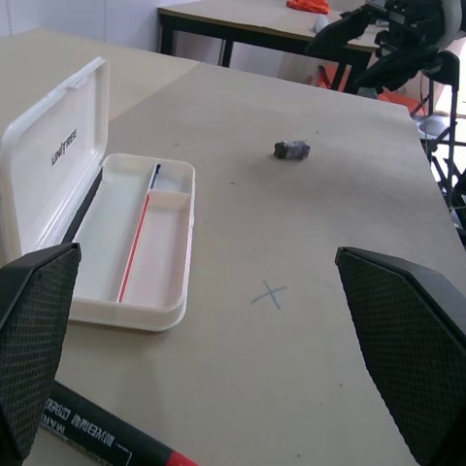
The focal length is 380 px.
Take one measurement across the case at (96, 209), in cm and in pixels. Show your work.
True span ≈ 12.7 cm
Opposite edges: (20, 117), (182, 314)
Span in pixels = √((182 − 20)² + (314 − 117)²) = 255 px
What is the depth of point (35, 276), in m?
0.075
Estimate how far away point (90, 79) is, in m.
0.286
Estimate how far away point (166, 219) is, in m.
0.297
